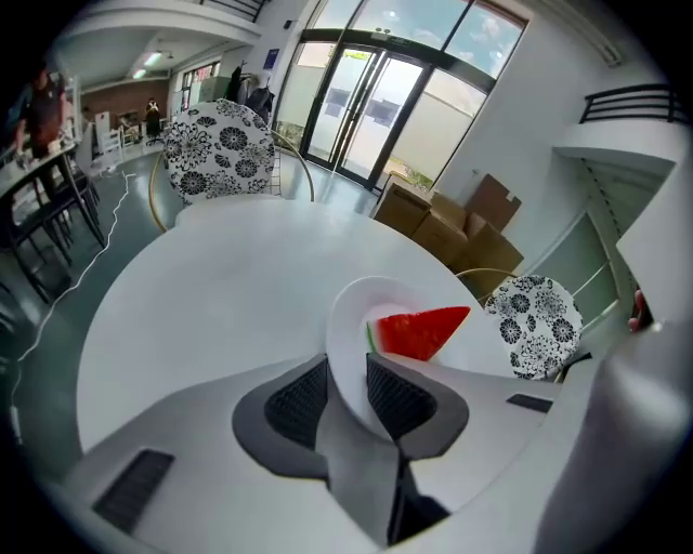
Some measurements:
For pixel [289, 167] and pixel [237, 291], how much farther from the camera is the first? Tell me briefly.
Roughly 214.5 cm farther from the camera.
how far away is pixel [288, 331] from the camera in this shot
Tell me briefly.
Close to 11.5 cm.
depth from camera for pixel [358, 199]
Answer in a sentence.
Pixel [358, 199] sits about 222.1 cm away.
What's the camera depth reading for pixel [210, 233]? Answer in a sentence.
I'd estimate 14.2 cm.
How far do you reckon pixel [419, 196] is from pixel [289, 167]? Tell me briefly.
About 207.3 cm, straight-line.
Guess how far pixel [419, 196] is from the lens. Answer in a sentence.
Its depth is about 142.5 cm.
